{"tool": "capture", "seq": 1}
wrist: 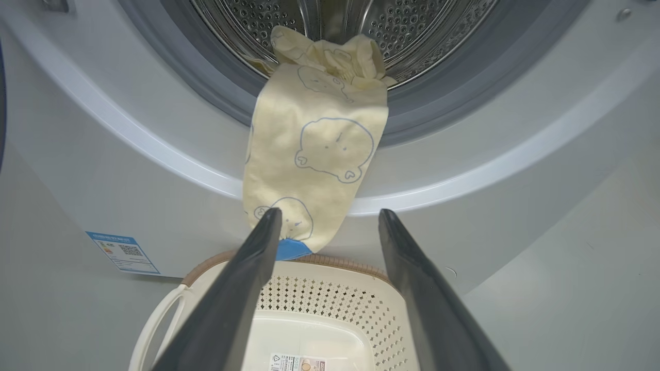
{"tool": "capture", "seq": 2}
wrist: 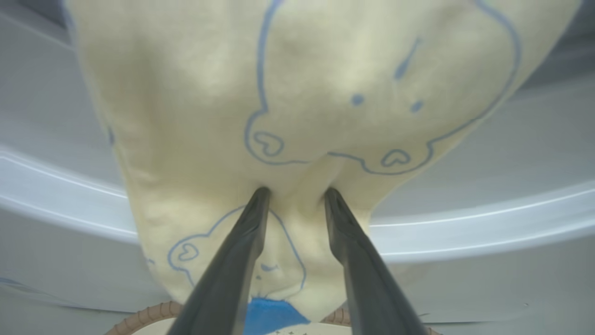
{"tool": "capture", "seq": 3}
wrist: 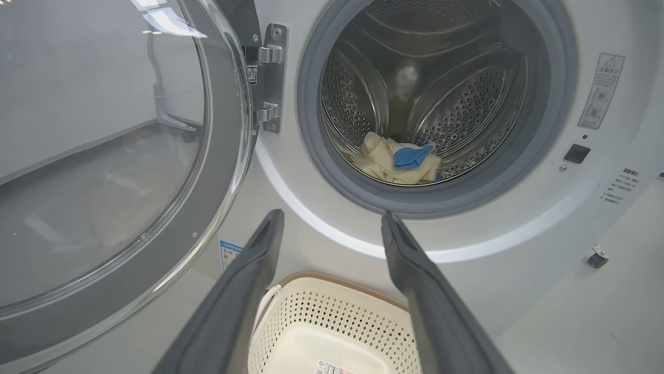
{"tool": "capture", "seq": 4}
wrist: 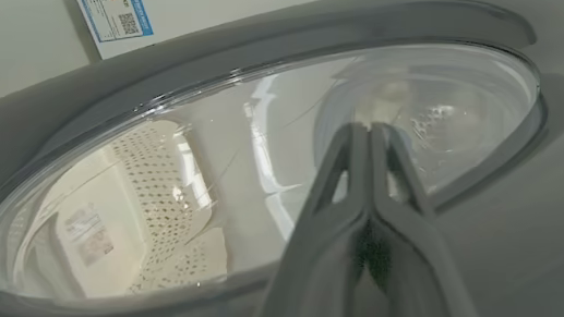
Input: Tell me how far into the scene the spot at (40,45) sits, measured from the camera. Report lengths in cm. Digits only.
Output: 72.0
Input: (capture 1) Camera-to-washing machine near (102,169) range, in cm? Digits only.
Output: 25.3
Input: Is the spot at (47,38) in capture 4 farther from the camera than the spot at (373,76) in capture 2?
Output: yes
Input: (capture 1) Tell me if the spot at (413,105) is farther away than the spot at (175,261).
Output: no
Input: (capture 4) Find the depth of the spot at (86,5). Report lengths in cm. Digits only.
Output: 74.1
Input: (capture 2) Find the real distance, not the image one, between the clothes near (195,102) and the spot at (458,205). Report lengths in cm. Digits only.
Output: 14.2
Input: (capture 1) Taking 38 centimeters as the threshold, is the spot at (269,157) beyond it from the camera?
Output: no
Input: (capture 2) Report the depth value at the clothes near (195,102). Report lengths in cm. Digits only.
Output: 8.3
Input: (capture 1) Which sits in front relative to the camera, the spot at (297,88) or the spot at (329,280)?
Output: spot at (297,88)
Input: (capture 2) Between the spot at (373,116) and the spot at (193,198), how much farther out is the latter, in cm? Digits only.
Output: 2.8
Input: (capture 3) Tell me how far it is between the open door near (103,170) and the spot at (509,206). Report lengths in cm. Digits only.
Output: 47.7
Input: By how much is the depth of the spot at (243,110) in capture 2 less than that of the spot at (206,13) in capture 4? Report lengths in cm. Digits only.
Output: 51.5
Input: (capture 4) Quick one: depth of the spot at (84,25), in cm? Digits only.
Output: 76.6
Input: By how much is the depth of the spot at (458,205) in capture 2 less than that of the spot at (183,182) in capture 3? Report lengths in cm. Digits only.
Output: 14.2
